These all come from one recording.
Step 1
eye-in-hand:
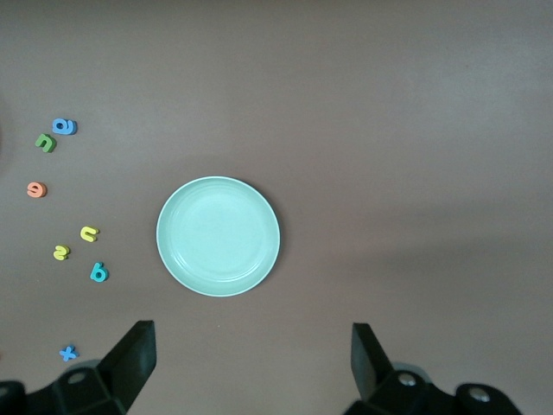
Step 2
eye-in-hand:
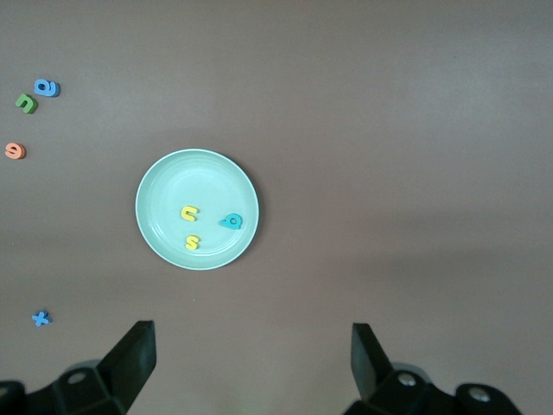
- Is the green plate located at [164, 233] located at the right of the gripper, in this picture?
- No.
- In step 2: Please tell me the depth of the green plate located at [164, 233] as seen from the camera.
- 22.2 in.
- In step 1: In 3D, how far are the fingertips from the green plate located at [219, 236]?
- 15.9 in.
